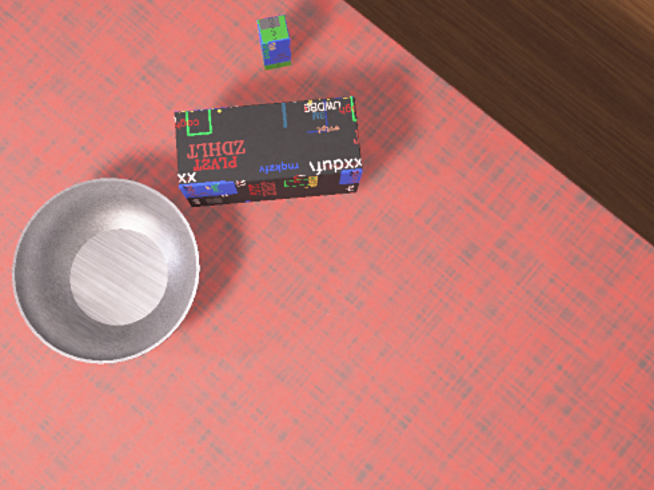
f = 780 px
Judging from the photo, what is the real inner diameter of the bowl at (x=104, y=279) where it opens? approximately 14 centimeters
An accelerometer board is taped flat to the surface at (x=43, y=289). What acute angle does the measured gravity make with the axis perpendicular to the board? approximately 44 degrees
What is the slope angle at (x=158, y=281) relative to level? approximately 0 degrees
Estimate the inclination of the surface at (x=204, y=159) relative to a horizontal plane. approximately 0 degrees
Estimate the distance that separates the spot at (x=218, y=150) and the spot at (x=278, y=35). approximately 11 centimeters
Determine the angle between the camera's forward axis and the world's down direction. approximately 10 degrees
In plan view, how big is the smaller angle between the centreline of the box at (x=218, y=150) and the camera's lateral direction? approximately 5 degrees
